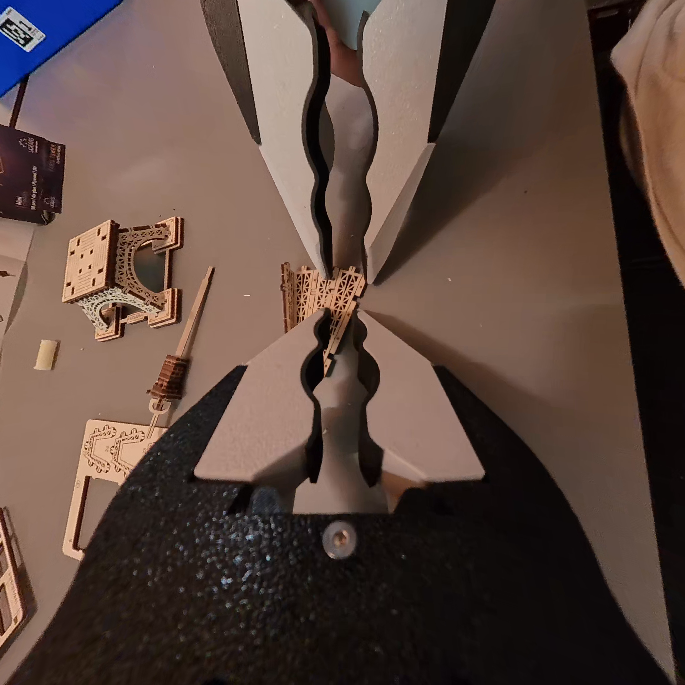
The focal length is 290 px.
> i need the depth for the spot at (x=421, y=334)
about 14.2 centimeters
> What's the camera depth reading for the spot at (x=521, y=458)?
about 6.8 centimeters
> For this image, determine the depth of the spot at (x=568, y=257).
about 12.5 centimeters
